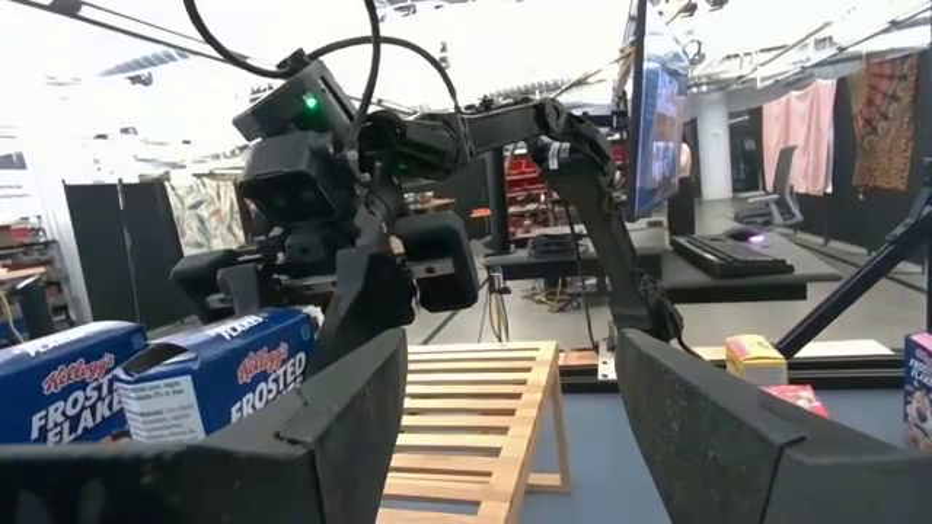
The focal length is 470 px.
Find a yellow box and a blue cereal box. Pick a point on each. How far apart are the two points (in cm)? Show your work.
Yellow box: pixel (755, 363), depth ≈ 49.1 cm
Blue cereal box: pixel (211, 371), depth ≈ 18.1 cm
Difference in the image plane ≈ 40.3 cm
Depth difference = 49.1 − 18.1 = 31.0 cm
Straight-line distance = √(difference in the image plane² + depth difference²) = √(40.3² + 31.0²) = 50.8 cm
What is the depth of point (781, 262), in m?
1.018
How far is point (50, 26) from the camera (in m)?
3.838
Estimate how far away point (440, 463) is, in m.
0.300
